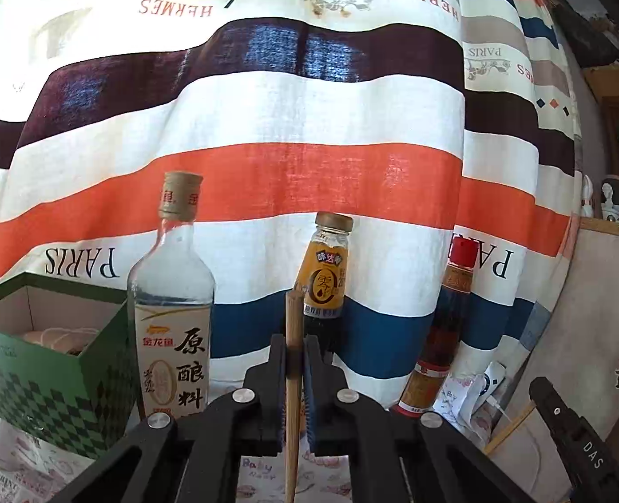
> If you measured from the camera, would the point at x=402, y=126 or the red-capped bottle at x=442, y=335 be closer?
the point at x=402, y=126
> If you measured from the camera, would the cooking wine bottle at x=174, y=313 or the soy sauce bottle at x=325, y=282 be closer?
the cooking wine bottle
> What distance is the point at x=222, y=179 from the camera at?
21.2cm
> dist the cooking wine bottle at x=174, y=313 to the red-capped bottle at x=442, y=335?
29.7cm
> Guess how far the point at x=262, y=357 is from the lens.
28.1cm
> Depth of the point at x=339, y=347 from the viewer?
25.3cm
